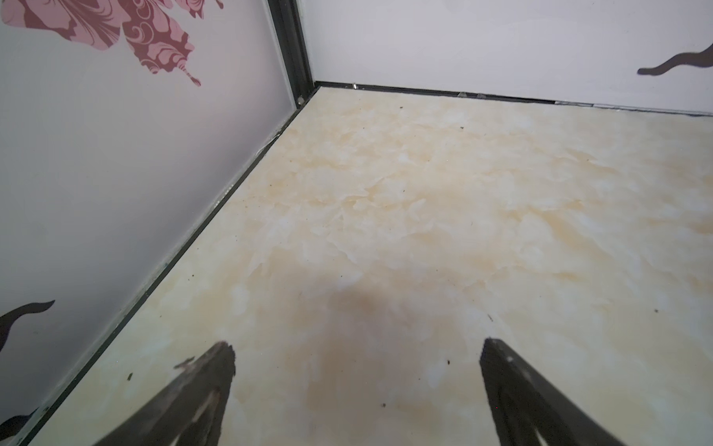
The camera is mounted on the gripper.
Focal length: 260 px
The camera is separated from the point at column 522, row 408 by 3 in.
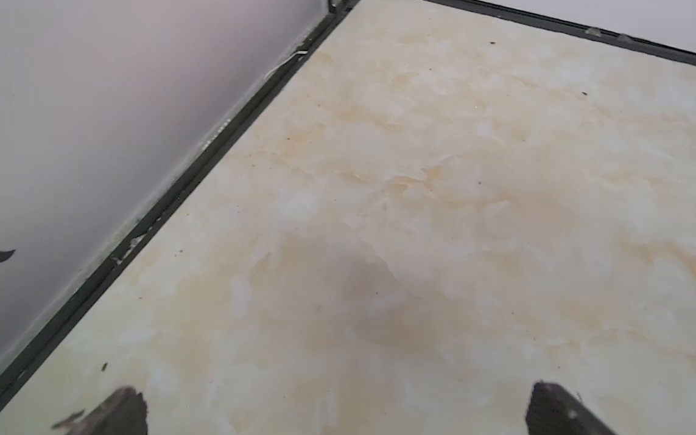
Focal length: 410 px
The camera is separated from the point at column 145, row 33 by 11 in.
